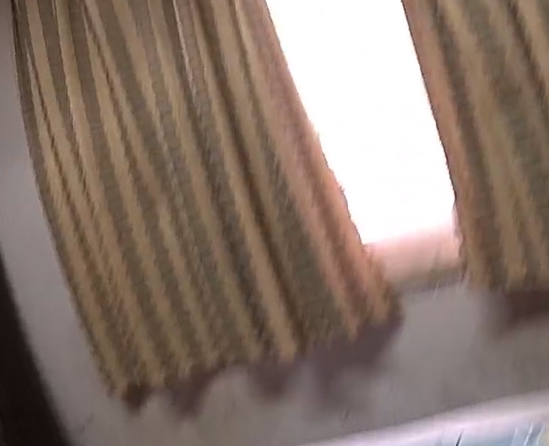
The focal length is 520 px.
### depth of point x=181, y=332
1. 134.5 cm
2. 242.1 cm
1

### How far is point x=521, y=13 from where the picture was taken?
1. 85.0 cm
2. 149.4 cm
1

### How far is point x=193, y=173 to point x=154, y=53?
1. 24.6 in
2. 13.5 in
2

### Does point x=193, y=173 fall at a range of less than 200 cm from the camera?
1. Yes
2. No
1

